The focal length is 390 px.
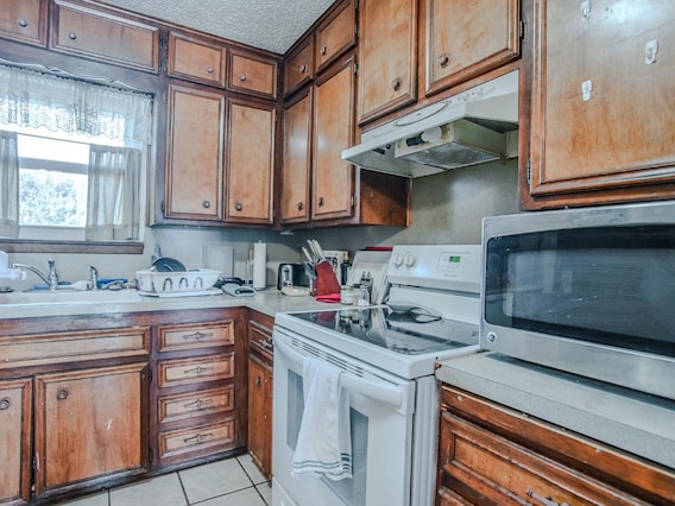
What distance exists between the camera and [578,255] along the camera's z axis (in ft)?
2.70

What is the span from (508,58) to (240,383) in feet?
6.14

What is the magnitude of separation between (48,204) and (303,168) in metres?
1.46

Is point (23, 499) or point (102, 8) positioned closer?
point (23, 499)

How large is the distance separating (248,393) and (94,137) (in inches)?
68.4

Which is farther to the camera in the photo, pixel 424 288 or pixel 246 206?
pixel 246 206

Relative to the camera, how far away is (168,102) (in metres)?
2.24

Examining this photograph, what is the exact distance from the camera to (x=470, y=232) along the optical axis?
1634 millimetres

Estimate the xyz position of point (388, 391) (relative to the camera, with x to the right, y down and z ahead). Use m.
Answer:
(0.12, 0.34, 0.94)

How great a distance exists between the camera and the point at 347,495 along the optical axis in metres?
1.15

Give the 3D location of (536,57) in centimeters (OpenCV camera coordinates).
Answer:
(53, -52, 101)

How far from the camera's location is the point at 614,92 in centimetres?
84

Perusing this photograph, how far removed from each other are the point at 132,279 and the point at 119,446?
94 cm

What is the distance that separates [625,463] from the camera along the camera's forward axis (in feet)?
1.96

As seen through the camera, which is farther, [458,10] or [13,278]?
[13,278]

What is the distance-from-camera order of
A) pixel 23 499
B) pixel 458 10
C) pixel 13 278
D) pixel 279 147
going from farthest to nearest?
pixel 279 147, pixel 13 278, pixel 23 499, pixel 458 10

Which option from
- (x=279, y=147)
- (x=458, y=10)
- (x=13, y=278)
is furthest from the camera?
(x=279, y=147)

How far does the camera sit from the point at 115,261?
230cm

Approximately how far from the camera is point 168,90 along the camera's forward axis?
224cm

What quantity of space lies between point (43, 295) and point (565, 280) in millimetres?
2342

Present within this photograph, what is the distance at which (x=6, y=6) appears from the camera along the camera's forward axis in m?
1.87

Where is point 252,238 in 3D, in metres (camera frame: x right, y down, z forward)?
(-0.60, -0.11, 2.74)

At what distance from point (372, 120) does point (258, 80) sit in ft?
3.71
